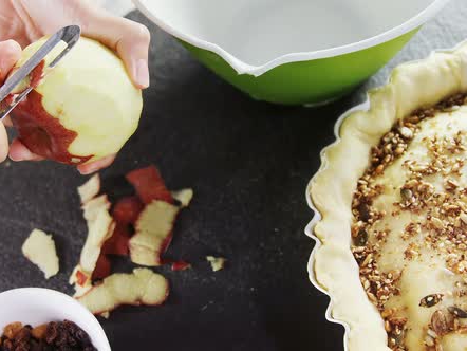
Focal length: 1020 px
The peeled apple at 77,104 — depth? 0.594 m.
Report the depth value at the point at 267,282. Depth: 0.680 m.
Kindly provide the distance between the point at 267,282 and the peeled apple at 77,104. Straight line: 0.186 m.
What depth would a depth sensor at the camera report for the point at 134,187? Depth: 0.727 m.
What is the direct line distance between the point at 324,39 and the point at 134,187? roughly 0.172 m
